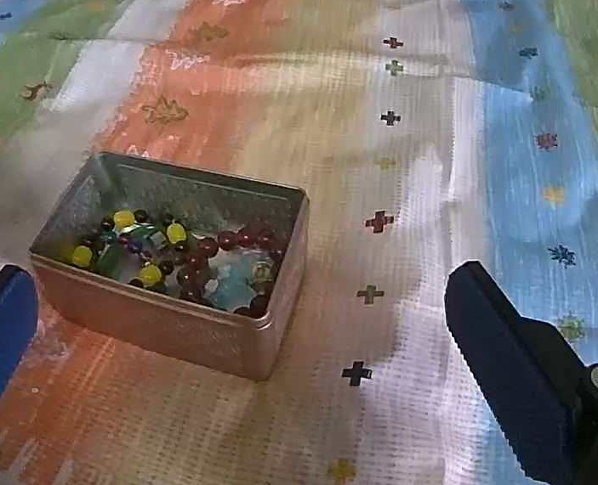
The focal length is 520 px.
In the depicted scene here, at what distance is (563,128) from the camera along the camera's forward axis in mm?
418

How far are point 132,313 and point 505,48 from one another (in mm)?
438

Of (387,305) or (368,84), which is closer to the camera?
(387,305)

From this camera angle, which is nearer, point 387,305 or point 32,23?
point 387,305

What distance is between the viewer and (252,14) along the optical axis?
517mm

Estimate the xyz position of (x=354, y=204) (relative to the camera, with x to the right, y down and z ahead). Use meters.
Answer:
(0.039, -0.027, 0.372)

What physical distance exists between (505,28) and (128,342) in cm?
48.5

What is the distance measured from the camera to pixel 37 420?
256 millimetres

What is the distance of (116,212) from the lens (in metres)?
0.34

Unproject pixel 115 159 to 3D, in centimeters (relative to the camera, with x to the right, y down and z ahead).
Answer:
(-11.7, -5.1, 31.6)

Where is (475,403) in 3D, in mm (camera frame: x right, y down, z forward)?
(103, 98, 285)

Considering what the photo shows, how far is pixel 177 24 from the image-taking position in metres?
0.51

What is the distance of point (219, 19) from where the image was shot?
1.681 feet

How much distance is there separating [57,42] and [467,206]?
423 millimetres

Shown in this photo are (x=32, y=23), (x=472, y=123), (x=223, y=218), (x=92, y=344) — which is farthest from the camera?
(x=32, y=23)

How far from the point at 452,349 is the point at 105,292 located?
19.9cm

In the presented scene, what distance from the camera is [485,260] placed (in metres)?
0.34

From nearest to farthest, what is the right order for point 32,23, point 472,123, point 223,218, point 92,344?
point 92,344 → point 223,218 → point 472,123 → point 32,23

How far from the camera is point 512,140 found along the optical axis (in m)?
0.41

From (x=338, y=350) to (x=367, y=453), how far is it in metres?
0.07

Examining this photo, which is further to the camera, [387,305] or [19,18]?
[19,18]

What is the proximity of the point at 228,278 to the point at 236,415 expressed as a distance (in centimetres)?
9.0

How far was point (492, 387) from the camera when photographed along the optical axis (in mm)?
98
